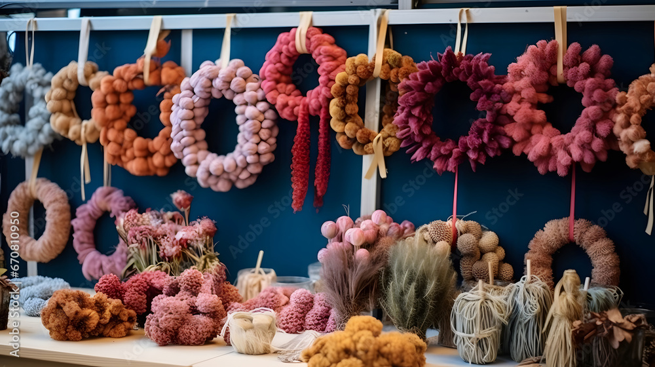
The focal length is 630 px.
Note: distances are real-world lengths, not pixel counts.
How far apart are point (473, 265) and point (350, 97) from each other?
61 centimetres

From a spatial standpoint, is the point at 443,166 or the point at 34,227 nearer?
the point at 443,166

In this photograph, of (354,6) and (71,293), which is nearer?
(71,293)

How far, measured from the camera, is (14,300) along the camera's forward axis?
1.89m

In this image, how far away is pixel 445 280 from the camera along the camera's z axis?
164 cm

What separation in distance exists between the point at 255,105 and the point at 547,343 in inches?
44.1

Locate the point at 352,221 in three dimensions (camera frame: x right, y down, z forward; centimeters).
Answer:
(8, 12, 190)

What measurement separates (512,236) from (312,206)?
0.65 m

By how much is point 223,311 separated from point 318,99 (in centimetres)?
70

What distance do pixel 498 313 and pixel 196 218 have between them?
3.73 ft

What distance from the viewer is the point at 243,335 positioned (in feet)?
5.24

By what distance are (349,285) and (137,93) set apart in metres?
1.13

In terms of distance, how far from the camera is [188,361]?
1.52 meters

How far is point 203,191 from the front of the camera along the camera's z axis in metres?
2.23

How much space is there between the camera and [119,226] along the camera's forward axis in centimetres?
207

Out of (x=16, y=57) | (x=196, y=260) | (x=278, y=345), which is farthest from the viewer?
(x=16, y=57)

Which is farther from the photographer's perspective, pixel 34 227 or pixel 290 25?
pixel 34 227

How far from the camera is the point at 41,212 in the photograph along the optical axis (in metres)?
2.41

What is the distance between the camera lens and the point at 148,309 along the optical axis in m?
1.83

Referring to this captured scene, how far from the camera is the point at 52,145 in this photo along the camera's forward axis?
2402mm

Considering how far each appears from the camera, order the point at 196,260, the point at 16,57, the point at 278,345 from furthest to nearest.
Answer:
the point at 16,57 > the point at 196,260 > the point at 278,345

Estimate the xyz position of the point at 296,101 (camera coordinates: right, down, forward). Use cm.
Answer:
(-10, -26, 197)

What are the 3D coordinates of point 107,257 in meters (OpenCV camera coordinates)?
(-0.79, 0.26, 2.24)
